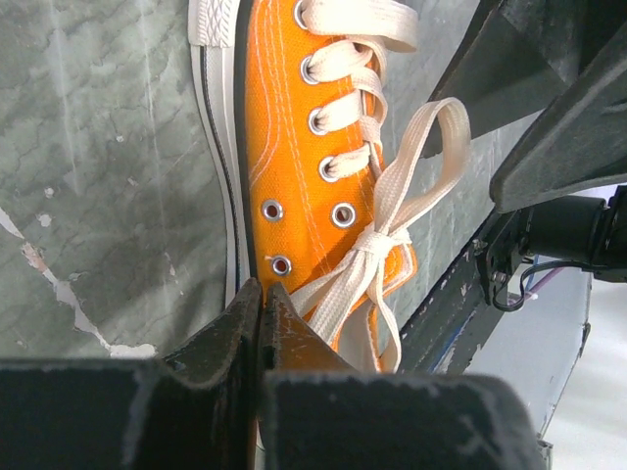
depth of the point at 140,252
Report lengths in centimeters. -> 15.2cm.
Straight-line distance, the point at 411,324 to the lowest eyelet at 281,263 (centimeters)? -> Close to 19.1cm.
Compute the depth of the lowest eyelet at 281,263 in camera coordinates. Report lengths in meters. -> It's roughly 0.156m from the lens.
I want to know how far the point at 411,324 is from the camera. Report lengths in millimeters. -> Depth: 318mm.
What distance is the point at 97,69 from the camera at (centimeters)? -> Somewhere near 13.0cm.
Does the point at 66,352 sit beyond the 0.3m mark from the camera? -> Nope.
